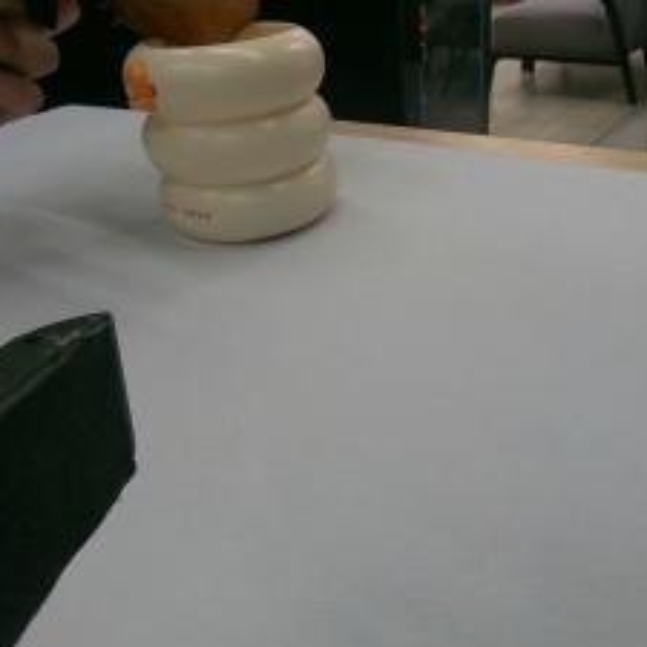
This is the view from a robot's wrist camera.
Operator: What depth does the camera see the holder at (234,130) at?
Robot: Approx. 308 millimetres
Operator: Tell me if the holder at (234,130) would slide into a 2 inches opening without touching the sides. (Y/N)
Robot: N
